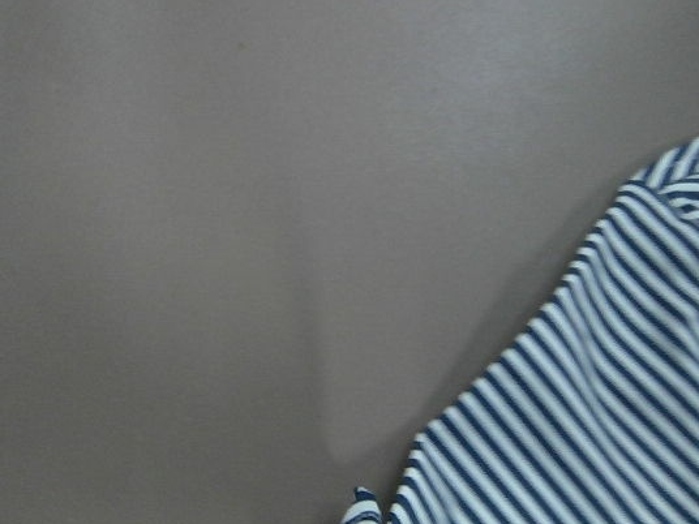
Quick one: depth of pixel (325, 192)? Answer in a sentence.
That's 20.5cm.
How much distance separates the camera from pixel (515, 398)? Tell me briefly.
19.2cm from the camera.
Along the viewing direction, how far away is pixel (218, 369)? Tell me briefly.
18.8cm from the camera.
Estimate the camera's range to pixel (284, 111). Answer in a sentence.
It's 20.9cm away.
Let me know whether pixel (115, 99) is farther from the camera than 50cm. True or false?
False
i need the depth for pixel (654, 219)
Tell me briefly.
21.0cm or so.
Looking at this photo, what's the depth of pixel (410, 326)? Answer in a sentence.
The camera is 19.8cm from pixel (410, 326).
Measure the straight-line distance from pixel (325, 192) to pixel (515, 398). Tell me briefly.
Looks like 9.0cm.
